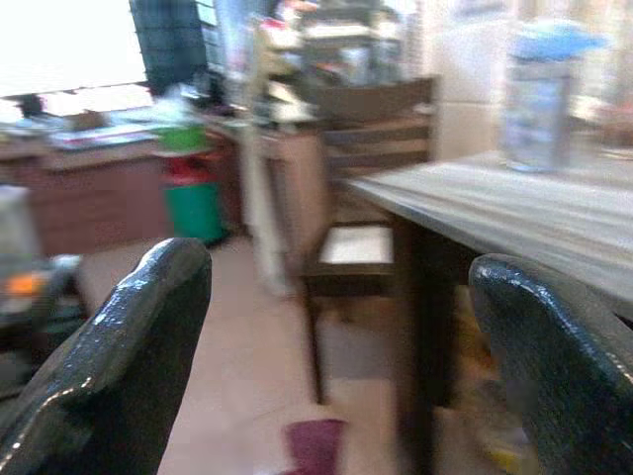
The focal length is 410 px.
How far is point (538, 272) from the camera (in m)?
0.08
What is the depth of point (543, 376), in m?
0.07
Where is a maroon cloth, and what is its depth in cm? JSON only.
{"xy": [313, 439], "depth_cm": 96.4}
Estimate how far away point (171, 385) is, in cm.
7.5
